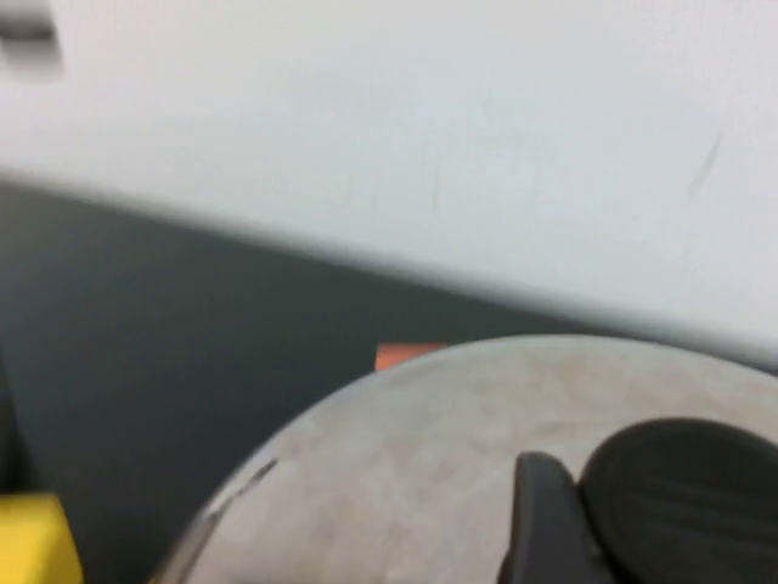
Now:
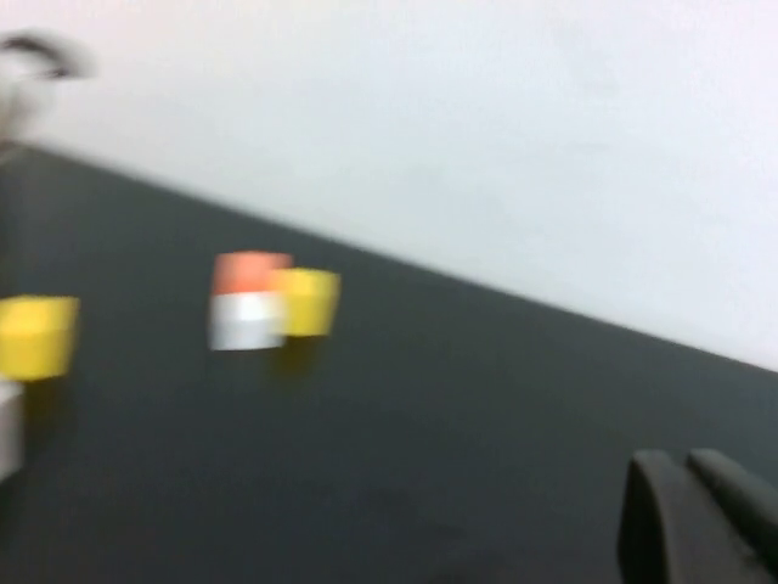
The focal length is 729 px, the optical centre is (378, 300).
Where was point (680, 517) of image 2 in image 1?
on the gripper
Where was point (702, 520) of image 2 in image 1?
on the gripper
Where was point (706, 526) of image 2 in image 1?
on the gripper
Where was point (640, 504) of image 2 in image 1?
on the gripper
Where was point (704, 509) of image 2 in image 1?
on the gripper
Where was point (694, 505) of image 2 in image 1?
on the gripper
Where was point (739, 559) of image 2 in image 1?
on the gripper
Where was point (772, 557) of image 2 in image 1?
on the gripper
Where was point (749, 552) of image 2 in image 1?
on the gripper
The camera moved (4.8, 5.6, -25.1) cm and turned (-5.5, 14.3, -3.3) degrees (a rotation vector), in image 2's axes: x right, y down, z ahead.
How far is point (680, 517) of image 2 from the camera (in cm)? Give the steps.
In image 1: it moves with the camera, so can't triangulate
Estimated depth ~ 9.1 cm
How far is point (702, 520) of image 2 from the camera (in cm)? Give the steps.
In image 1: it moves with the camera, so can't triangulate
Estimated depth ~ 9.0 cm
